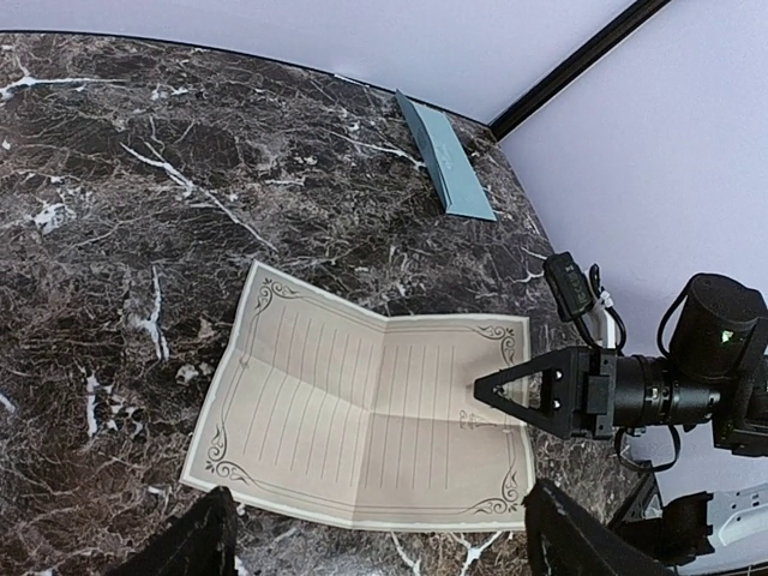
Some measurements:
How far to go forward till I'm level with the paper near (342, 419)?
18.0 centimetres.
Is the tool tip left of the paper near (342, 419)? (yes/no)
No.
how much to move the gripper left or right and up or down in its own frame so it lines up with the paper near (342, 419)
Left 2.8 centimetres; down 13.1 centimetres.
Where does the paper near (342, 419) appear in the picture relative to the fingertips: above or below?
Above.
